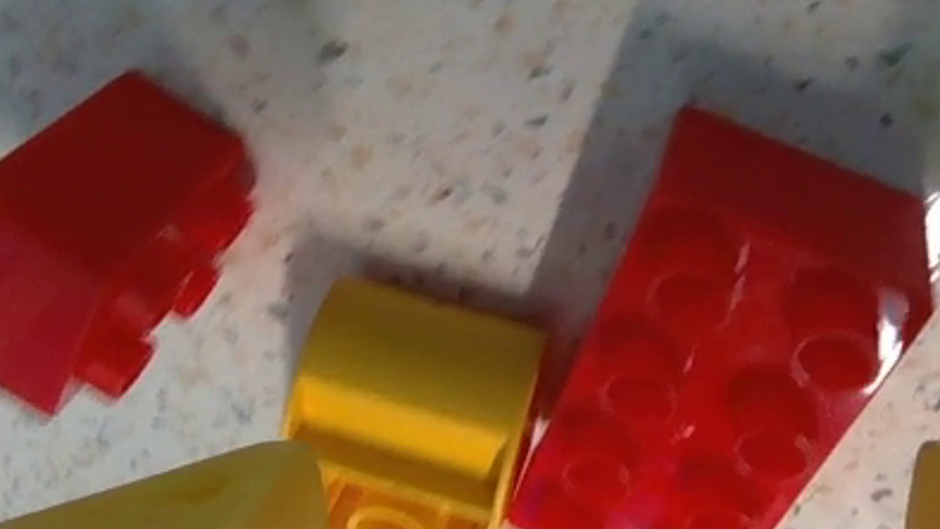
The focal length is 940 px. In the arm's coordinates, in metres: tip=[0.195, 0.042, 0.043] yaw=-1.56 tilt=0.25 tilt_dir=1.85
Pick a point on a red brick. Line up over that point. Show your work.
Red brick: pixel (729, 358)
Going straight down, the gripper lands at: (643, 385)
Offset right in the picture ≈ 0.009 m
Offset up in the picture ≈ 0.004 m
Picture right, in the arm's axes = (cos(yaw), sin(yaw)) = (cos(-1.56), sin(-1.56)) = (0.011, -1.000)
Picture up, in the arm's axes = (-sin(yaw), cos(yaw)) = (1.000, 0.011)
Move = offset right × picture right + offset up × picture up = 0.009 × (0.011, -1.000) + 0.004 × (1.000, 0.011) = (0.004, -0.009) m
New position = tip + move = (0.195, 0.042) + (0.004, -0.009) = (0.199, 0.033) m
Length of the move = √(0.004² + (-0.009)²) = 0.010 m
Already lined up (within 0.02 m)? 0.010 < 0.02, so yes
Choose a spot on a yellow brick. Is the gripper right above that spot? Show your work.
Yellow brick: pixel (408, 446)
Going straight down, the gripper lands at: (643, 385)
Offset right in the picture ≈ -0.032 m
Offset up in the picture ≈ -0.021 m
Picture right, in the arm's axes = (cos(yaw), sin(yaw)) = (cos(-1.56), sin(-1.56)) = (0.011, -1.000)
Picture up, in the arm's axes = (-sin(yaw), cos(yaw)) = (1.000, 0.011)
Move = offset right × picture right + offset up × picture up = -0.032 × (0.011, -1.000) + (-0.021) × (1.000, 0.011) = (-0.021, 0.032) m
New position = tip + move = (0.195, 0.042) + (-0.021, 0.032) = (0.174, 0.074) m
Length of the move = √((-0.021)² + 0.032²) = 0.038 m
Lined up (within 0.02 m)? 0.038 ≥ 0.02, so no
